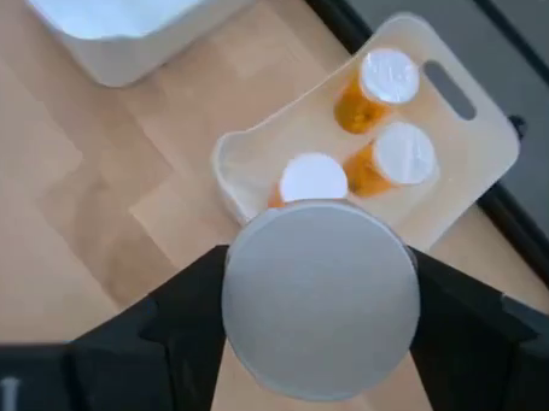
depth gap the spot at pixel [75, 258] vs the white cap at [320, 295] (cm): 19.1
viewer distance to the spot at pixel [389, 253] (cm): 8.6
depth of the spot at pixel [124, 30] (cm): 31.4
